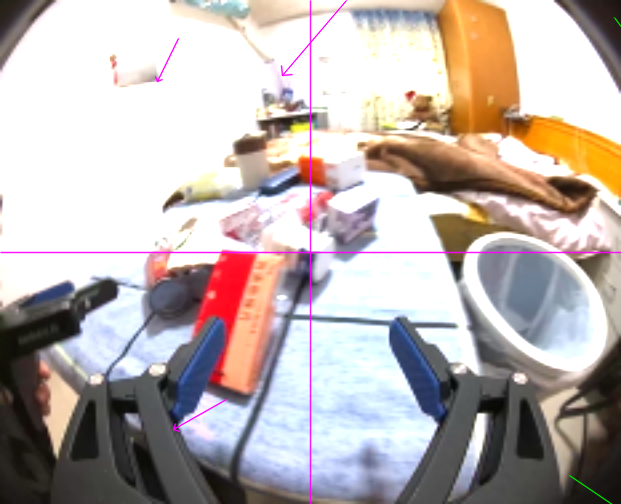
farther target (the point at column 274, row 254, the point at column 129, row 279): the point at column 129, row 279
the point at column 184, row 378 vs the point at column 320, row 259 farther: the point at column 320, row 259
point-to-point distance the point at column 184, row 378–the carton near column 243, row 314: 10.2 centimetres
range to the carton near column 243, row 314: 17.0 centimetres
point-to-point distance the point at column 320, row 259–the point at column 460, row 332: 15.0 centimetres
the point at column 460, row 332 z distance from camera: 16.9 centimetres
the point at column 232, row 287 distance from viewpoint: 18.2 centimetres
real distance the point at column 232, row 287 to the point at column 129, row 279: 24.4 centimetres
